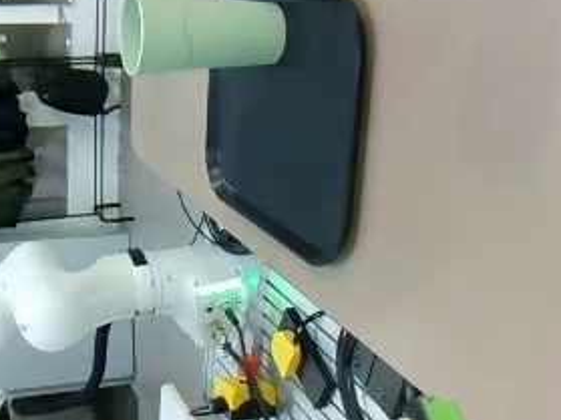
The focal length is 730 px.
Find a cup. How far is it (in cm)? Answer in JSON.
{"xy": [204, 33], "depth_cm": 68.9}
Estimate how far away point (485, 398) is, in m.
0.488
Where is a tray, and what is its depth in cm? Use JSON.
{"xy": [288, 127], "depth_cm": 74.5}
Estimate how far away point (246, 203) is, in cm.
85.3
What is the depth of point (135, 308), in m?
1.178
